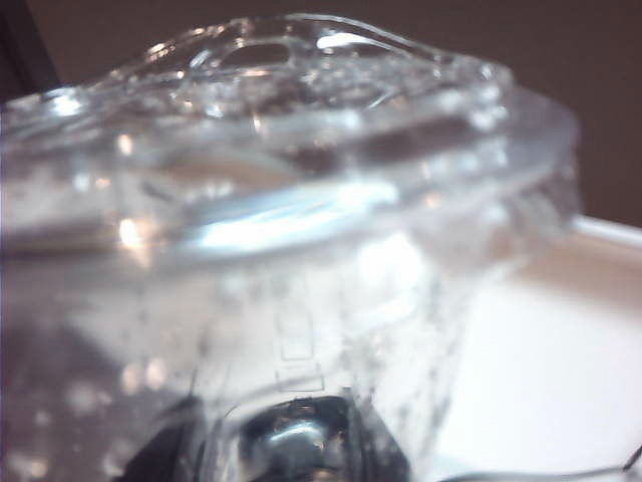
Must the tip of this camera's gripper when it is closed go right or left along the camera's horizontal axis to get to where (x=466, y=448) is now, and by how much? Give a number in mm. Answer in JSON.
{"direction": "right", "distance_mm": 98}

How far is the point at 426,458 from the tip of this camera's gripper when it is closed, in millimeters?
228

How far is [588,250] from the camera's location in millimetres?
438

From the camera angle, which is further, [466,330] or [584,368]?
[466,330]

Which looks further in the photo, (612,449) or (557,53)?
(557,53)

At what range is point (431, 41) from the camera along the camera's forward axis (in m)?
0.43

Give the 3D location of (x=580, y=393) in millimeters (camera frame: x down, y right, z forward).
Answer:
(105, 173, 314)

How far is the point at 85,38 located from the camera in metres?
0.81

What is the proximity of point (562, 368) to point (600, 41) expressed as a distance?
0.820 feet

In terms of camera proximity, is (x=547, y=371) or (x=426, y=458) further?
(x=547, y=371)

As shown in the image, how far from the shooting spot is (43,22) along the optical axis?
2.852 feet

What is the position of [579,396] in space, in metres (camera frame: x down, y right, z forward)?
(0.106, 0.172, 0.311)

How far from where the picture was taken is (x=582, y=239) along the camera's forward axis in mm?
454

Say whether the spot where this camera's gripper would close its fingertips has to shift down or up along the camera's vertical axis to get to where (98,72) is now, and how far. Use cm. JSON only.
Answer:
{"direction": "up", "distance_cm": 34.7}

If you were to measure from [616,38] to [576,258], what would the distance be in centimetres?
19.0

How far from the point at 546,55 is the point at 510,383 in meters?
0.27

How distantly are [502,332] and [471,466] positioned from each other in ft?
0.39

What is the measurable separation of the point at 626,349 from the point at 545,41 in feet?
0.82

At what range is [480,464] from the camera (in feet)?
0.92

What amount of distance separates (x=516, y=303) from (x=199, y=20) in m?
0.53

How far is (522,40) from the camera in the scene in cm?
38.6

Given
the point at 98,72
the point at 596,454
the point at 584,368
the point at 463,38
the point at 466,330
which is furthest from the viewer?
the point at 98,72

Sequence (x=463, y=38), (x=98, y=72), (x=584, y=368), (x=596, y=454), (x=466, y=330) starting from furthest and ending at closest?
(x=98, y=72) → (x=463, y=38) → (x=466, y=330) → (x=584, y=368) → (x=596, y=454)

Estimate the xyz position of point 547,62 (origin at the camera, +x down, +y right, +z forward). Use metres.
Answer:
(-0.148, 0.185, 0.384)

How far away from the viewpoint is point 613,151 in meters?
0.39

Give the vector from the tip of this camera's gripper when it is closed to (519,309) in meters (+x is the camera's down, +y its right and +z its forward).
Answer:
(0.022, 0.170, 0.288)

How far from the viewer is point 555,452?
11.09 inches
